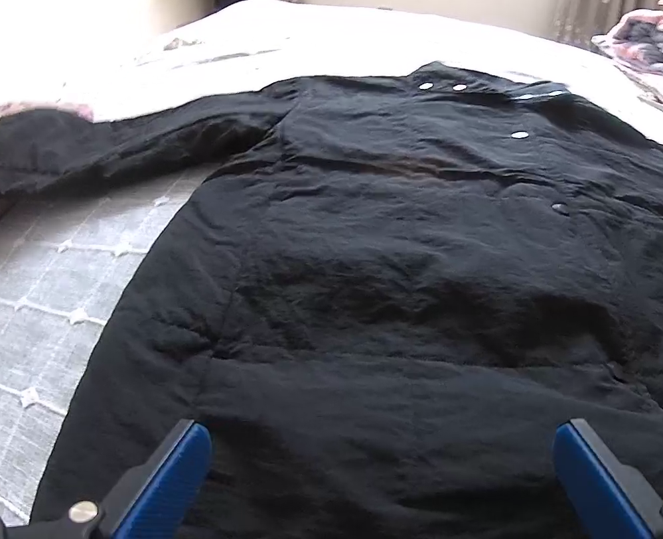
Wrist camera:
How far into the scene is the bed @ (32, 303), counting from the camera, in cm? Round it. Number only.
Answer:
27
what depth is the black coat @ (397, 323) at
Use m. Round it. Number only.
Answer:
0.22
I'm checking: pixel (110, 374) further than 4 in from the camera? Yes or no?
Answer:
Yes.
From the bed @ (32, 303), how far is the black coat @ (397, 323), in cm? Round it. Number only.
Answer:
28
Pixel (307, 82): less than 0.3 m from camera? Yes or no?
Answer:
No.
